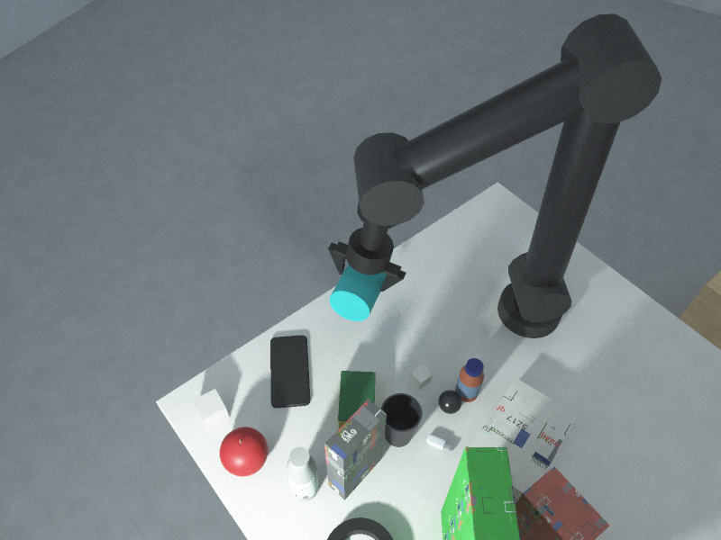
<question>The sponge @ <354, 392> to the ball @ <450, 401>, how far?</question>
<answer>16.7 centimetres</answer>
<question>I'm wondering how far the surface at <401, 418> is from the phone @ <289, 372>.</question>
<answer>22.3 centimetres</answer>
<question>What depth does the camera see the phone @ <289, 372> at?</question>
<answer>115.8 centimetres</answer>
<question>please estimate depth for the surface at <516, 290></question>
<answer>116.7 centimetres</answer>
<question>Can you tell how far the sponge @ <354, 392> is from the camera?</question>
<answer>110.3 centimetres</answer>
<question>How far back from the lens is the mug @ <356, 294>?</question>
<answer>105.7 centimetres</answer>
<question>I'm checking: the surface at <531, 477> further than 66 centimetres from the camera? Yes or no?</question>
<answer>yes</answer>
